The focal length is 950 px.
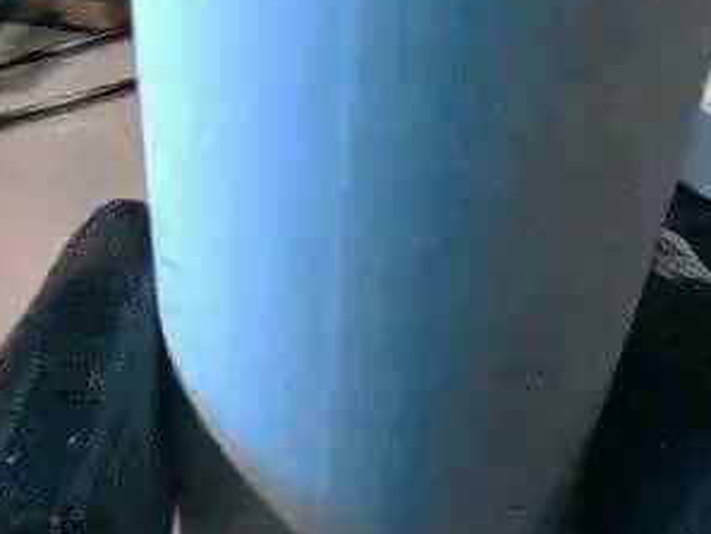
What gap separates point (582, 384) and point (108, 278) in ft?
0.130

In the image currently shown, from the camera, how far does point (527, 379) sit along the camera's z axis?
7.0 centimetres

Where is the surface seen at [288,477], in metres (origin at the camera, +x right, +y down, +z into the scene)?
(-0.005, 0.016, 0.075)

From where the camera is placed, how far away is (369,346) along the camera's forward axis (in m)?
0.065

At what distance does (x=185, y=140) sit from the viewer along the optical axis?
0.199 ft

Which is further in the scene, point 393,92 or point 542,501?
point 542,501

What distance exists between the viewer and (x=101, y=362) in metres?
0.072

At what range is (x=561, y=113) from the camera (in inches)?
2.16

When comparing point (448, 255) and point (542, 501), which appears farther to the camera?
point (542, 501)

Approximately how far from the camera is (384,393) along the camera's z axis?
0.068m

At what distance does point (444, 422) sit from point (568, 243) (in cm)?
1.7

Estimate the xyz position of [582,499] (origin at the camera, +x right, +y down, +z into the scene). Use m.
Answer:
(0.021, 0.021, 0.090)

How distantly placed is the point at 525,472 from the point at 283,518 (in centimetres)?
2.0

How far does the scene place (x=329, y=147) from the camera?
56 mm

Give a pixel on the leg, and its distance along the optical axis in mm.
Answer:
[441, 63], 51 mm

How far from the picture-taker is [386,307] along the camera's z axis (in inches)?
2.47

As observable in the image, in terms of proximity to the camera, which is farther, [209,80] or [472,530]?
[472,530]
